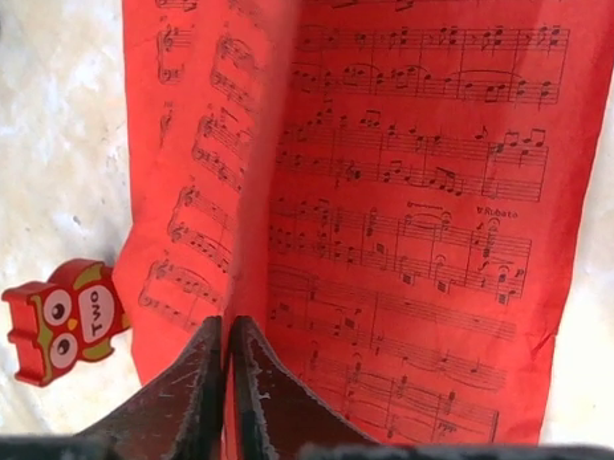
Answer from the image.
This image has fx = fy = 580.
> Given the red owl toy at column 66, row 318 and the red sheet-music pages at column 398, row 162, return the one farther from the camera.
I think the red owl toy.
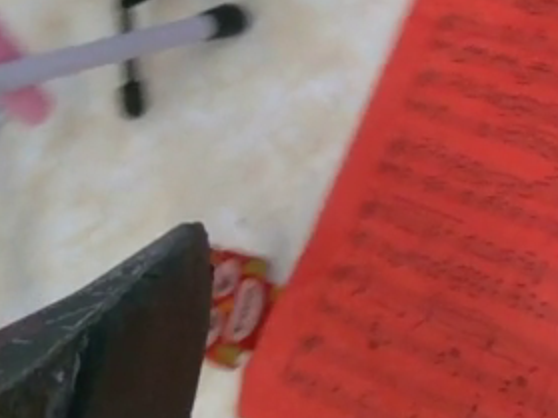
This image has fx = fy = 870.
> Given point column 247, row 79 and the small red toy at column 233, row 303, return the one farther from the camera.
I think point column 247, row 79.
